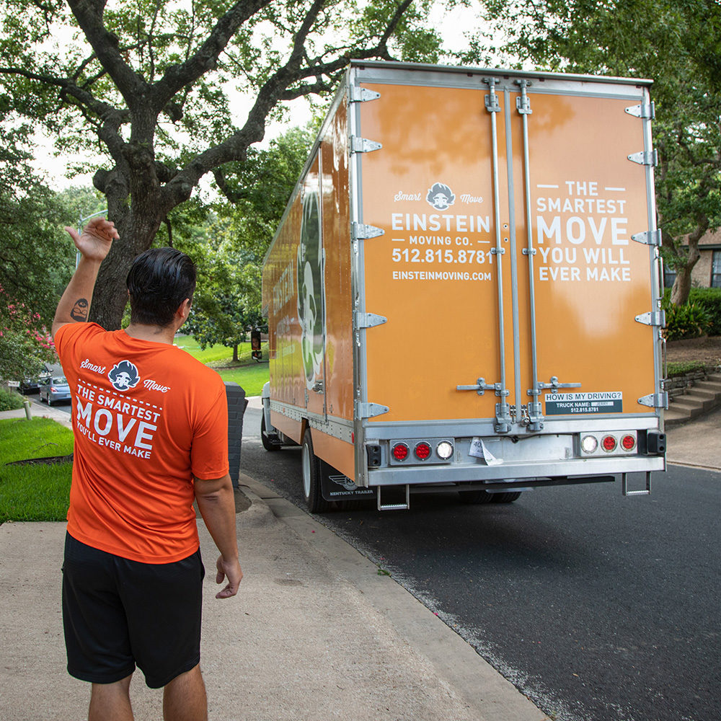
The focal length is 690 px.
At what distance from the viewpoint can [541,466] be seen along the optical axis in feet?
17.2

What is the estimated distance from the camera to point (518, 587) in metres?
5.00

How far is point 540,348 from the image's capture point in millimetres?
5312

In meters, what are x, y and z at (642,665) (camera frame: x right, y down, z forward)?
(1.52, 1.64, 3.71)

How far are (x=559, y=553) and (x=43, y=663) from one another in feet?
13.4

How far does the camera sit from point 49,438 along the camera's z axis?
14812 mm

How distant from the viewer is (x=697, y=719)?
3172 millimetres

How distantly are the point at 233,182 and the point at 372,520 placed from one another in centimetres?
1008

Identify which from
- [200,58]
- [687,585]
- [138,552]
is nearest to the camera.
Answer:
[138,552]

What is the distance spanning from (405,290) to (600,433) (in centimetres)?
189

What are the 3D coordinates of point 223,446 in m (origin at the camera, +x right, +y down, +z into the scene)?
(-0.45, 0.28, 2.28)

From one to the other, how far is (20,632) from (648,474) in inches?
181

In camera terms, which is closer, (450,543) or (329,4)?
(450,543)

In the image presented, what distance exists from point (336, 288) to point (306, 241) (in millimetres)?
1804

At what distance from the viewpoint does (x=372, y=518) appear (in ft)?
23.9

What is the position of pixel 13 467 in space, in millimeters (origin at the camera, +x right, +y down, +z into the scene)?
(-4680, 1443, 9305)

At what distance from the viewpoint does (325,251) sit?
618cm

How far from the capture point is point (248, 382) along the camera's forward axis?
36.2 meters

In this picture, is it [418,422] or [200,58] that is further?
[200,58]

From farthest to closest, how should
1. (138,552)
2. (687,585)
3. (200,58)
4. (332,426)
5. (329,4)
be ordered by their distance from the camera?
(329,4) → (200,58) → (332,426) → (687,585) → (138,552)

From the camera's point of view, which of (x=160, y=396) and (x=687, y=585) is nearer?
(x=160, y=396)

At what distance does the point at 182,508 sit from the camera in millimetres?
2303

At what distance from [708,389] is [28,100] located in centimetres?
1542
